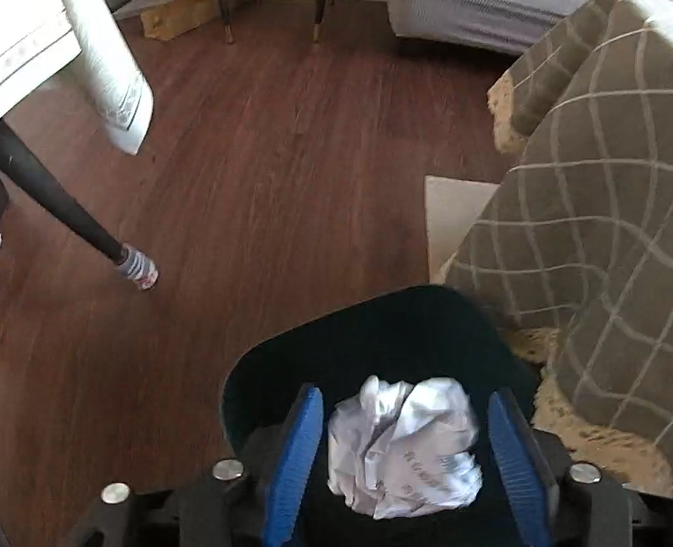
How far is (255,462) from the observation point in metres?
0.082

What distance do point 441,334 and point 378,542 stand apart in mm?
281

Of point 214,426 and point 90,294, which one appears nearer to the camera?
point 214,426

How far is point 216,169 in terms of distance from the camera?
79.2 cm

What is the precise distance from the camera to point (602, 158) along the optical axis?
181mm

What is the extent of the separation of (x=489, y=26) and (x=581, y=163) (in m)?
0.925

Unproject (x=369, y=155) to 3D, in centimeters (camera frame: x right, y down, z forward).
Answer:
(6.5, -24.8, 80.8)

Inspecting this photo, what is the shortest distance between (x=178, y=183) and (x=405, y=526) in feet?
2.444

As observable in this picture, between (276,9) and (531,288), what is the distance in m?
1.492

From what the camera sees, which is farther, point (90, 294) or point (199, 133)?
point (199, 133)

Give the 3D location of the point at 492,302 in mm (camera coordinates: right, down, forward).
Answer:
(131, 24, 315)

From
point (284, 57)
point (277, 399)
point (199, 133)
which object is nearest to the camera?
point (277, 399)

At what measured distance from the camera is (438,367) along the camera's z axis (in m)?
0.403

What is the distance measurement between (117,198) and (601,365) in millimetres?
887

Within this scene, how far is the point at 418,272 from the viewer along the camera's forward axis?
0.657 meters

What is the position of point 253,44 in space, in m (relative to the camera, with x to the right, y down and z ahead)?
(-0.294, -0.731, 1.109)

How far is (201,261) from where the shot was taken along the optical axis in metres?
0.673

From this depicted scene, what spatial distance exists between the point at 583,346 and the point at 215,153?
2.667ft

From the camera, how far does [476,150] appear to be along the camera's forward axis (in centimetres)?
82.7

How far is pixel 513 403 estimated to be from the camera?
0.098 m

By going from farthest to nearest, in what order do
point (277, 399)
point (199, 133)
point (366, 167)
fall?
1. point (199, 133)
2. point (366, 167)
3. point (277, 399)

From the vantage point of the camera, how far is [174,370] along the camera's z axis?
1.875 ft

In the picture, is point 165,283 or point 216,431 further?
point 165,283
